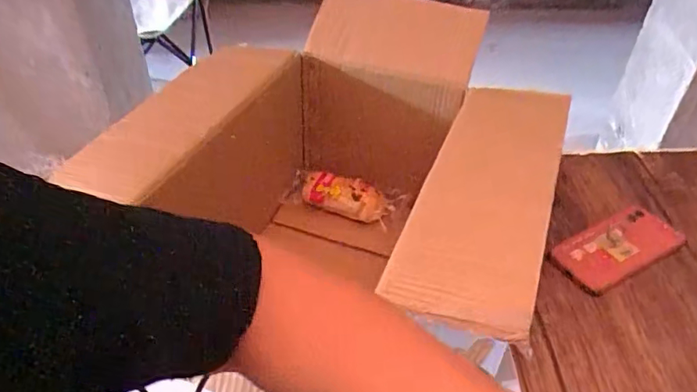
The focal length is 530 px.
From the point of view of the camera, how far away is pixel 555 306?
22.68 inches

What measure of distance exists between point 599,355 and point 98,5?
3.703 ft

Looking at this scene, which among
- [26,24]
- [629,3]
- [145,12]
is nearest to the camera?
[26,24]

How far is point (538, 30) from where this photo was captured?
83.96 inches

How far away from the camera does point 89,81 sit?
3.717ft

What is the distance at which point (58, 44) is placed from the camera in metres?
1.114

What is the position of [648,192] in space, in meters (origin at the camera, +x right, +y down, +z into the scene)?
(0.404, -0.005, 0.711)

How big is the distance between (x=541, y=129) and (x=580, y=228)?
13.7 centimetres

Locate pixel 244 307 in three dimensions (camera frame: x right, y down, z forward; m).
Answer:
(-0.063, 0.067, 0.316)

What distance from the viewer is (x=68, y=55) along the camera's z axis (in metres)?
1.125

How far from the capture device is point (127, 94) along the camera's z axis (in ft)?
3.885

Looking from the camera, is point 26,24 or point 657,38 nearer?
point 26,24

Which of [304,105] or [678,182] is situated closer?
[678,182]

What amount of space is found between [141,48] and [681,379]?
1180mm

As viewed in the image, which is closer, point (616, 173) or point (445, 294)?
point (445, 294)

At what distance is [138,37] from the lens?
3.910ft

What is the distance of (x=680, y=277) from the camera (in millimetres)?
601

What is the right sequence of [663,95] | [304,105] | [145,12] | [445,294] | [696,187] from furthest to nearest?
1. [145,12]
2. [663,95]
3. [304,105]
4. [696,187]
5. [445,294]

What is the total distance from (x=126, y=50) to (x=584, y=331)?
106.4cm

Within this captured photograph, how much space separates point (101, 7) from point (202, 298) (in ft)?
3.362

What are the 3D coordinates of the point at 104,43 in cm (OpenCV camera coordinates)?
(-52.7, -33.0, 113.3)

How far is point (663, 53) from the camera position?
1247mm

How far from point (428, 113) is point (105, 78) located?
75.6 cm
